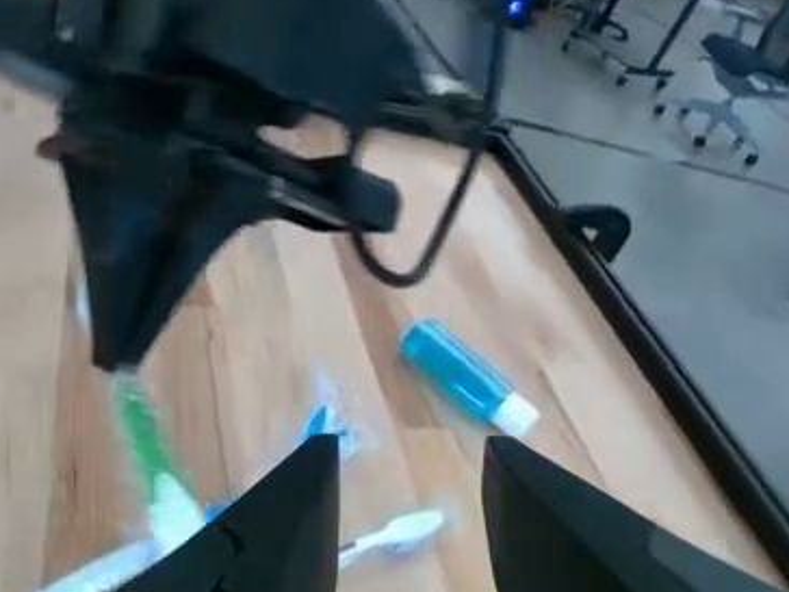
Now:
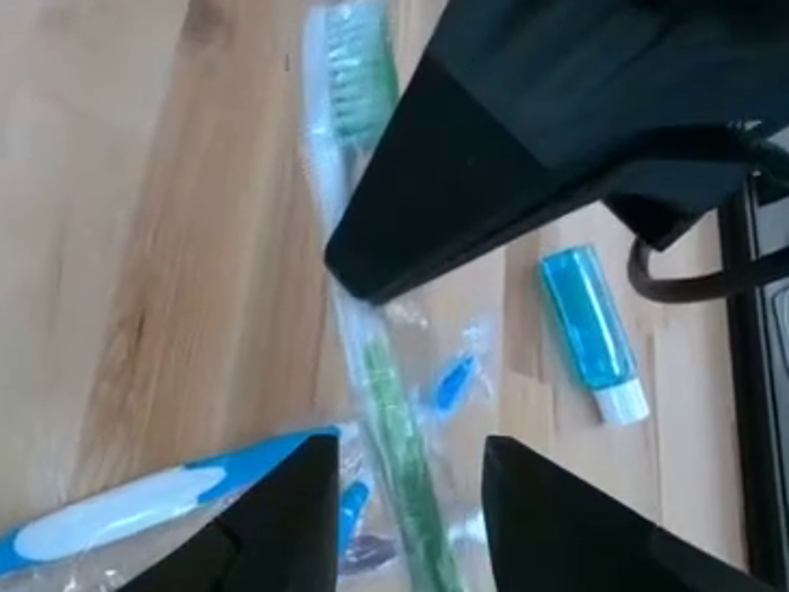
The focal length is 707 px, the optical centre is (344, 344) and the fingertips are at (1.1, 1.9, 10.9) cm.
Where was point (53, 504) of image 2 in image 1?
out of view
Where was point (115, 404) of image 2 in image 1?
[66, 525]
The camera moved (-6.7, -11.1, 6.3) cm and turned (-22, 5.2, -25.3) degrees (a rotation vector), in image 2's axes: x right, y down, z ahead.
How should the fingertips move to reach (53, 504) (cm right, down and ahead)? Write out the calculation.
Match in image 1: out of view, so can't triangulate
Estimated depth: about 19.2 cm
Right of the camera = (x - centre x) * depth / focal length = (53 - 344) * 19.2 / 707 = -7.9 cm
Down from the camera = (y - centre y) * depth / focal length = (504 - 344) * 19.2 / 707 = 4.3 cm
Offset = (right, down, depth) - fingertips = (-7.9, 4.3, 19.2) - (1.1, 1.9, 10.9) = (-9.0, 2.4, 8.3) cm
Between the fingers? no
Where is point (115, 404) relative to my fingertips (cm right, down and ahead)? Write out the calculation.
Match in image 1: (66, 525)
Lens distortion: small
Corrected for the turn = (66, 525) rotated by (22, -5.2, 25.3) degrees = (-6, 101)
Shift in y = 101 - 404 = -303 px
Pixels from centre = 101 - 344 = -243 px
Depth = (focal length * move down - pixels from centre * move ahead) / shift = (707 * (-11.1) - (-243) * 6.3) / (-303) = (-7847.7 - (-1530.9)) / (-303) = -6316.8 / (-303) = 20.8 cm
Right of the camera = (x - centre x) * depth / focal length = (115 - 344) * 20.8 / 707 = -6.7 cm
Down from the camera = (y - centre y) * depth / focal length = (404 - 344) * 20.8 / 707 = 1.8 cm
Offset = (right, down, depth) - fingertips = (-6.7, 1.8, 20.8) - (1.1, 1.9, 10.9) = (-7.8, -0.1, 9.9) cm
Between the fingers? no
